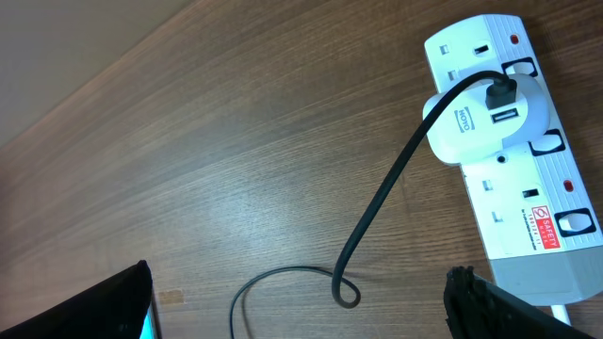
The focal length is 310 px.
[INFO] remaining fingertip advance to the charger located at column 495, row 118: 11.5 centimeters
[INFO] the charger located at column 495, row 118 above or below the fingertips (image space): Above
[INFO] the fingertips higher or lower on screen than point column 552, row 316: Higher
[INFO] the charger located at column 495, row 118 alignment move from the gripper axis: Right: 12.2 centimeters, up: 2.1 centimeters
